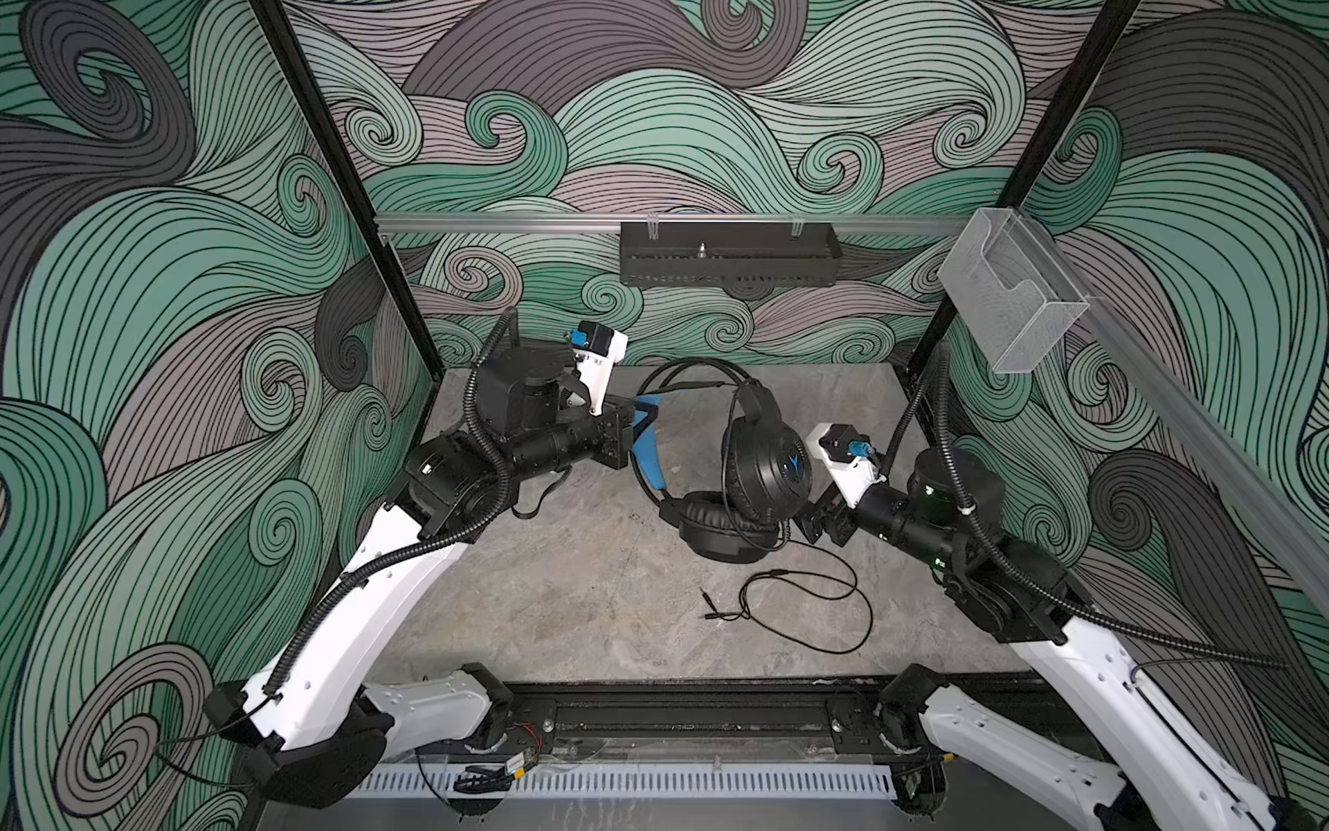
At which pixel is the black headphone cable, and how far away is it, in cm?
(743, 615), 85.4 cm
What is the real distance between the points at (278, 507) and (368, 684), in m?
0.410
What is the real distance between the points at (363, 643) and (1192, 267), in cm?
101.2
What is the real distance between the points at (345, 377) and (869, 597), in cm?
102.0
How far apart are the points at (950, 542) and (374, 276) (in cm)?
109.3
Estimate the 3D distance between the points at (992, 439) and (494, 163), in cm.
110.5
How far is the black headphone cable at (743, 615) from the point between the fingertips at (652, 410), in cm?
45.4
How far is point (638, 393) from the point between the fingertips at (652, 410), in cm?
3.6
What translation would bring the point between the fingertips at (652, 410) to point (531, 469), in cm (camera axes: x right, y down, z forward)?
-11.2, 5.5, -13.5
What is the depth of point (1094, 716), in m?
0.414
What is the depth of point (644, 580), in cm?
90.2
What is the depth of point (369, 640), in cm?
38.9
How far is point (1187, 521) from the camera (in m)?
0.648
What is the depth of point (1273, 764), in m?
0.557
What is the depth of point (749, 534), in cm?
46.3
